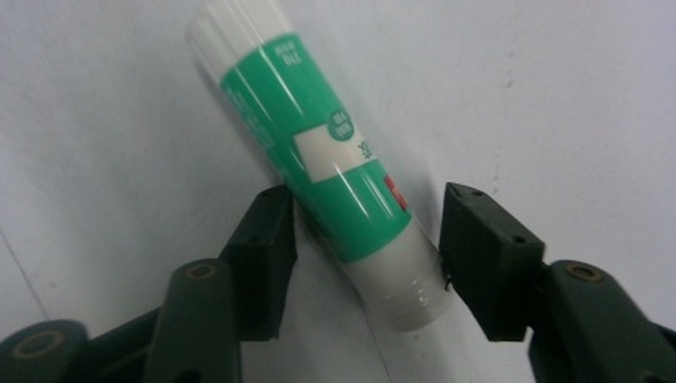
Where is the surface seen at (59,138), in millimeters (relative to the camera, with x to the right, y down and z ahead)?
(-82, -16, 102)

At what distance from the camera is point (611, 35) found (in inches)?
4.44

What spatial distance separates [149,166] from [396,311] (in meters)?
0.084

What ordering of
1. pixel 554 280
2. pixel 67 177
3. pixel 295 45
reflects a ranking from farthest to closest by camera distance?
1. pixel 67 177
2. pixel 295 45
3. pixel 554 280

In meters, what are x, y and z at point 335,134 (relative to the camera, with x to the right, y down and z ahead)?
(0.000, -0.014, 0.086)

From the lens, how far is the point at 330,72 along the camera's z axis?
10.6cm

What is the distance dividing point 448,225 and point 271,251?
0.149ft

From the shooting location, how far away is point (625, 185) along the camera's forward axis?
0.401ft

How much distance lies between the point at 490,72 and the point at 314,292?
92 mm

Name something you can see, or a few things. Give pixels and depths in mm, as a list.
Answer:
- glue stick (318, 152): 86 mm

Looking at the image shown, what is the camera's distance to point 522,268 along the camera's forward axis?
66mm

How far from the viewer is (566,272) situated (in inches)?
2.50

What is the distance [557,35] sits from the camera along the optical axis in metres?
0.111

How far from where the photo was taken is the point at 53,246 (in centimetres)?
10.6

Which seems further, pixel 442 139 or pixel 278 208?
pixel 442 139

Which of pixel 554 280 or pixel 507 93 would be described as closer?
pixel 554 280

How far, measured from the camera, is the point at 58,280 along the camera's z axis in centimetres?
10.8
